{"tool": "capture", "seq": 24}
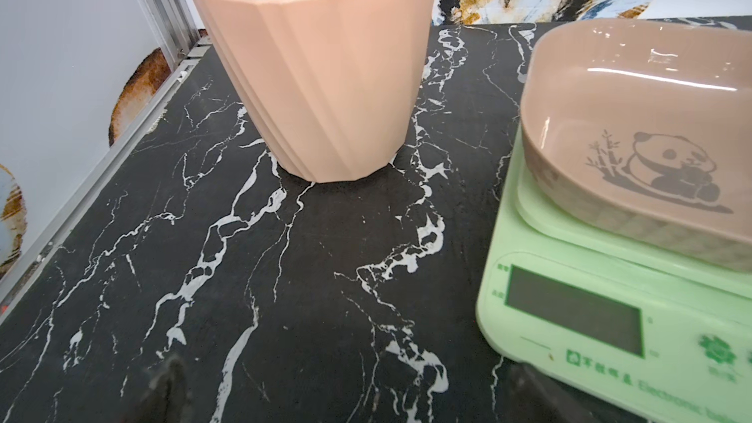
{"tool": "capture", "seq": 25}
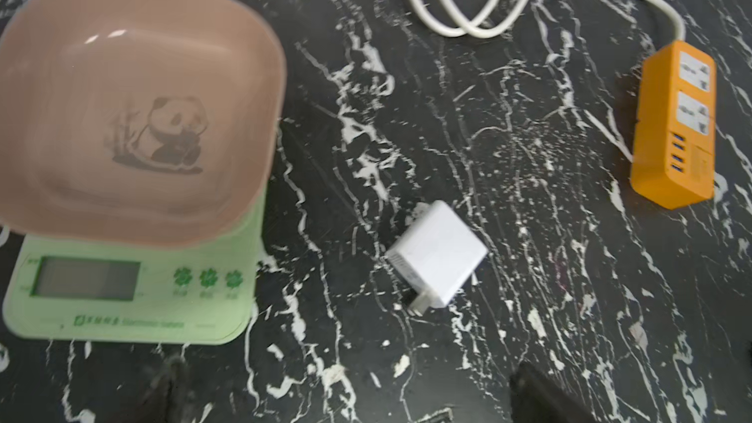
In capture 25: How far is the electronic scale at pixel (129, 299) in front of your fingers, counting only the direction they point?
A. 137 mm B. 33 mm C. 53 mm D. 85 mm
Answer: D
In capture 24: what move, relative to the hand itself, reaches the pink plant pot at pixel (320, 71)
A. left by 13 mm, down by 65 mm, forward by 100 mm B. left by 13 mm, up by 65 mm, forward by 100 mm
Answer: B
